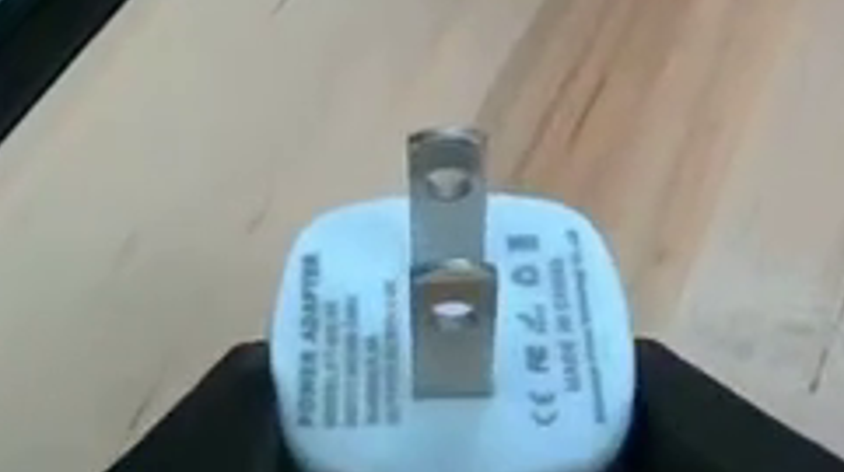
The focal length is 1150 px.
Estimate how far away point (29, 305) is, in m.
0.148
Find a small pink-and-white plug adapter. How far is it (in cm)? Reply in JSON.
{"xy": [453, 379], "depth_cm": 9.2}
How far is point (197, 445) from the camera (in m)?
0.083
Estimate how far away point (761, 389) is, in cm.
12.7
